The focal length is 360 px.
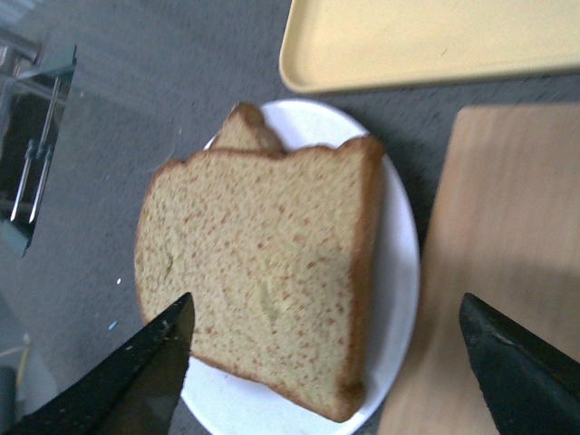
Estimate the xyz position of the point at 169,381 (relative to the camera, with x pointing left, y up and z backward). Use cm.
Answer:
(2.9, -3.8, -8.5)

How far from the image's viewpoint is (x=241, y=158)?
17.7 cm

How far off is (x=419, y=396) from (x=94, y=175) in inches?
18.84

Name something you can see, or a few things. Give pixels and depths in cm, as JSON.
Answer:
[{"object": "plate", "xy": [399, 246], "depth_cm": 14.9}]

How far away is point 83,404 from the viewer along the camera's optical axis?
61 mm

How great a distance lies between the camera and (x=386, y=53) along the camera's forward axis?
0.645 feet

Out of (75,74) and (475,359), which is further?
(75,74)

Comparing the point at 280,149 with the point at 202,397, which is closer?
the point at 280,149

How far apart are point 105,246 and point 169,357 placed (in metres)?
0.387

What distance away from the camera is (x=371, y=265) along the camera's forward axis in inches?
5.71

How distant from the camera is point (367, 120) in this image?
20.3 cm

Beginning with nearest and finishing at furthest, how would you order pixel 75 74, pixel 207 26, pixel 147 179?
1. pixel 207 26
2. pixel 147 179
3. pixel 75 74

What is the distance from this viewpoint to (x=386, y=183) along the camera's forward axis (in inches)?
6.12

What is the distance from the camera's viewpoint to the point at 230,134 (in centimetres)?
20.9

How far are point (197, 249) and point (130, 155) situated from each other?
0.273 metres

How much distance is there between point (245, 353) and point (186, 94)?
27.2cm

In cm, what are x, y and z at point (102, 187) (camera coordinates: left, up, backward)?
(23.8, 4.4, -45.6)

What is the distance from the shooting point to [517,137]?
0.139m
